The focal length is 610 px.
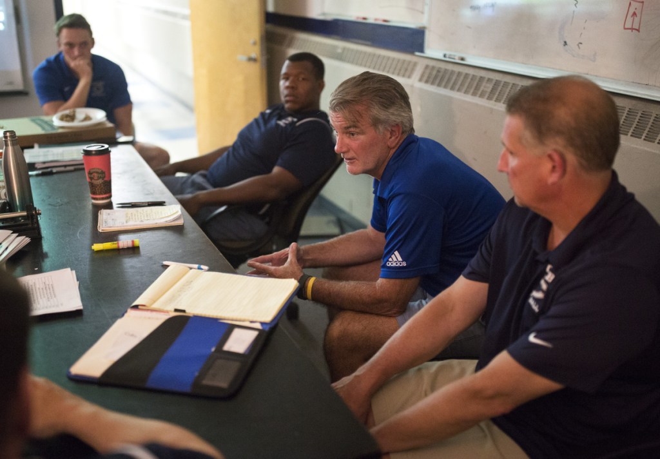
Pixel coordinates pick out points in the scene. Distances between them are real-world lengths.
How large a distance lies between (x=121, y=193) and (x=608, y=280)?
1.74 metres

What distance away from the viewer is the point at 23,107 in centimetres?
484

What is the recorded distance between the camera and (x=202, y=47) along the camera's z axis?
4621mm

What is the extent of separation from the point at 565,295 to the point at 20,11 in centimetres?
485

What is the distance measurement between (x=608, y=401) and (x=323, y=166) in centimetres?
180

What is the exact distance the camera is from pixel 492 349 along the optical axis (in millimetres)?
1399

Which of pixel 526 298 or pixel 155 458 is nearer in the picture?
pixel 155 458

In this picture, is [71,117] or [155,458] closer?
[155,458]

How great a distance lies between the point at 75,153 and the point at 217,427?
2.08 m

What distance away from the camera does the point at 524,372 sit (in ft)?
3.66

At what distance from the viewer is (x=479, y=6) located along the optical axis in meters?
2.60

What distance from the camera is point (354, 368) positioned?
1.90 meters

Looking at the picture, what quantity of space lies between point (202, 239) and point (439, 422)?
0.93 m

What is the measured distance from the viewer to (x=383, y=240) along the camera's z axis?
7.14 feet

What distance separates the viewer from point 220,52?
14.9 ft

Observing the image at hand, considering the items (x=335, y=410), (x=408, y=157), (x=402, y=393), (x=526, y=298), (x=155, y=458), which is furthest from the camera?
(x=408, y=157)

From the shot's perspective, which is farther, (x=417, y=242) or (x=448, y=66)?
(x=448, y=66)

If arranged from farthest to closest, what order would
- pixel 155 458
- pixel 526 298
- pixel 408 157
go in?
pixel 408 157 → pixel 526 298 → pixel 155 458

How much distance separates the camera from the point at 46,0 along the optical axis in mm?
4699

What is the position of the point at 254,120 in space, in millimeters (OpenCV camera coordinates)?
(-399, -581, 3230)

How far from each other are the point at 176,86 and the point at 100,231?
710 centimetres

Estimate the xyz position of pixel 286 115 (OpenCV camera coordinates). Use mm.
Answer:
(-219, -572, 3053)

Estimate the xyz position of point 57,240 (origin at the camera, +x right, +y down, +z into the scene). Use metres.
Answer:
(-0.82, 0.03, 1.81)
